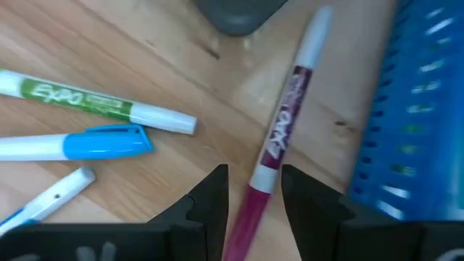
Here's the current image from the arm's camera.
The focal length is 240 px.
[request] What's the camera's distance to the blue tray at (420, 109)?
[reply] As far as I can tell, the blue tray at (420, 109) is 0.081 m from the camera.
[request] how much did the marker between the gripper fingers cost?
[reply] can't tell from the photo
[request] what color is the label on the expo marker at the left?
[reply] green
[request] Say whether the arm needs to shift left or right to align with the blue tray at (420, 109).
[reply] Measured against the claw, the blue tray at (420, 109) lies right.
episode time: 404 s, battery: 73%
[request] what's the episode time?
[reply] 404 s
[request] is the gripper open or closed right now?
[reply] open
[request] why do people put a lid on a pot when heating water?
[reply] it traps heat so the water boils faster.
